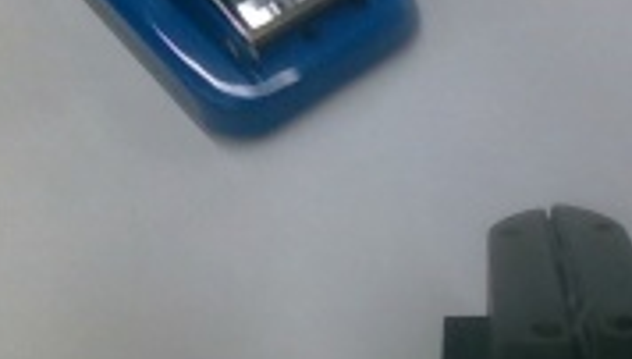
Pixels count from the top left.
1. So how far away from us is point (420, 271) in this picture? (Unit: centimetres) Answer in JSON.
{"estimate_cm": 14.0}
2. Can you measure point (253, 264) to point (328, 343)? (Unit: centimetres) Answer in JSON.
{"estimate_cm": 2.0}
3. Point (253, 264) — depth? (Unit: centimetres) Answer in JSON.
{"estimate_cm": 14.4}
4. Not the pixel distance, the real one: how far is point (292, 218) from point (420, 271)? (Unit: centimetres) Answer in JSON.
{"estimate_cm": 2.6}
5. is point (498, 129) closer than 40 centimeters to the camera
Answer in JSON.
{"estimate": true}
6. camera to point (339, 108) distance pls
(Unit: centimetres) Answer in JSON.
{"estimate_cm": 15.6}
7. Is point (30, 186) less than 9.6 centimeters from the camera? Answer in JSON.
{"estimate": false}
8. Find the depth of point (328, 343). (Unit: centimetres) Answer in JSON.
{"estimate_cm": 13.6}
